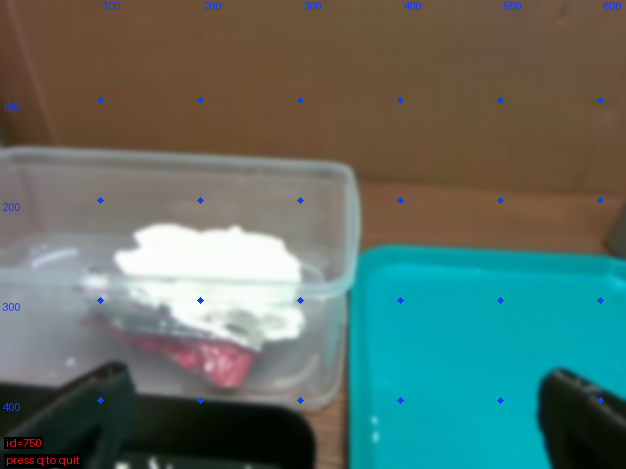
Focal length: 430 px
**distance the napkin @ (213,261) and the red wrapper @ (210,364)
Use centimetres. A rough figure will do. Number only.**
9

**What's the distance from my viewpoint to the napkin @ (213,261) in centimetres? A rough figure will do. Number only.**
34

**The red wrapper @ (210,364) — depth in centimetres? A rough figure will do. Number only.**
29

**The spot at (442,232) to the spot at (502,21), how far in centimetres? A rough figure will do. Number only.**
26

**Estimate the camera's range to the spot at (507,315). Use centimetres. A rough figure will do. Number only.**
36

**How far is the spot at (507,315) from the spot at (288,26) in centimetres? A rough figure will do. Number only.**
42

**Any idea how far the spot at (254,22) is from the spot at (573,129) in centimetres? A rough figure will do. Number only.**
44

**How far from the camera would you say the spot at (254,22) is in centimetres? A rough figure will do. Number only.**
53

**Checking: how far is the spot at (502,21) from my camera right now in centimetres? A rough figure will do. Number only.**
49

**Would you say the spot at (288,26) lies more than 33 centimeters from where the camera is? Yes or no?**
Yes

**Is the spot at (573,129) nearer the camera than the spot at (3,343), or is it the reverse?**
spot at (3,343)

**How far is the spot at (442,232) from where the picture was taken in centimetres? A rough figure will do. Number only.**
49

